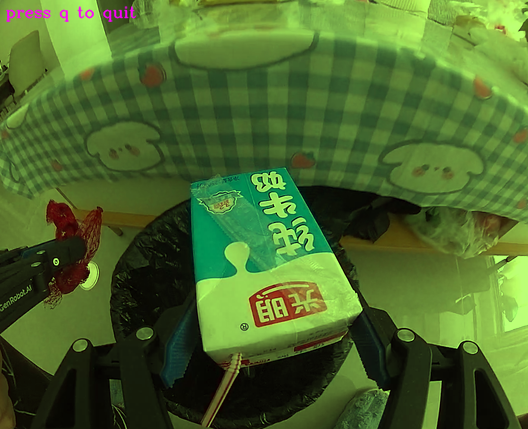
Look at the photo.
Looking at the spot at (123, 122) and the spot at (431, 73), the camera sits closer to the spot at (431, 73).
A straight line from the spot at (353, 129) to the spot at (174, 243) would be 26 cm long.
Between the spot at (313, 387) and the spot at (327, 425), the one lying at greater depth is the spot at (327, 425).
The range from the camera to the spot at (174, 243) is 31 cm.
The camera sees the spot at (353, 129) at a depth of 18 cm.
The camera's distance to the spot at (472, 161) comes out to 17 cm.
